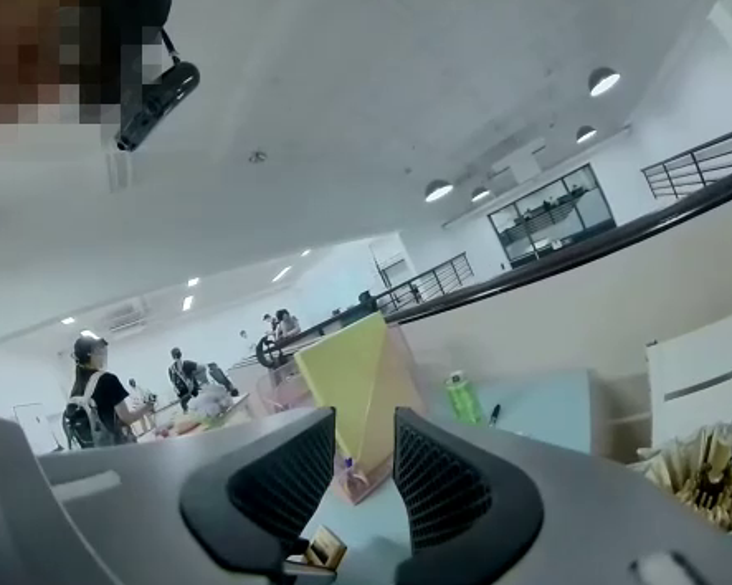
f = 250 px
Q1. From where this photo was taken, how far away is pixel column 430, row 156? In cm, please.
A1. 455.3 cm.

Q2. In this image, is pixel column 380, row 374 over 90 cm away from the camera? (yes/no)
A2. No.

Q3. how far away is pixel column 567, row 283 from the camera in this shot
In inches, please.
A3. 19.4 in.

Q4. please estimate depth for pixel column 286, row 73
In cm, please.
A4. 200.6 cm.

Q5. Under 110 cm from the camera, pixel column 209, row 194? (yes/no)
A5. No.

